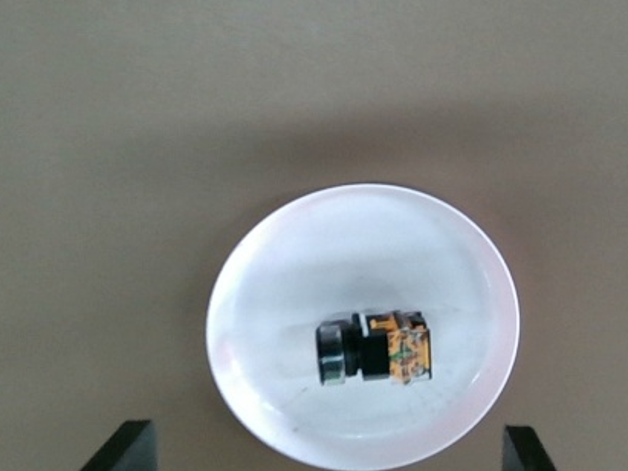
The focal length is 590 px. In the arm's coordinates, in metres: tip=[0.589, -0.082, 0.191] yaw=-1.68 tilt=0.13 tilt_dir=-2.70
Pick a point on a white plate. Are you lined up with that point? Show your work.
White plate: at (361, 248)
Spot straight below the gripper: (329, 253)
Error right in the picture ≈ 0.019 m
Error up in the picture ≈ 0.003 m
Picture right, in the arm's axes = (cos(yaw), sin(yaw)) = (cos(-1.68), sin(-1.68)) = (-0.109, -0.994)
Picture up, in the arm's axes = (-sin(yaw), cos(yaw)) = (0.994, -0.109)
Move = error right × picture right + error up × picture up = 0.019 × (-0.109, -0.994) + 0.003 × (0.994, -0.109) = (0.001, -0.019) m
New position = tip + move = (0.589, -0.082) + (0.001, -0.019) = (0.590, -0.101) m
Length of the move = √(0.001² + (-0.019)²) = 0.019 m
Lined up (within 0.02 m)? 0.019 < 0.02, so yes
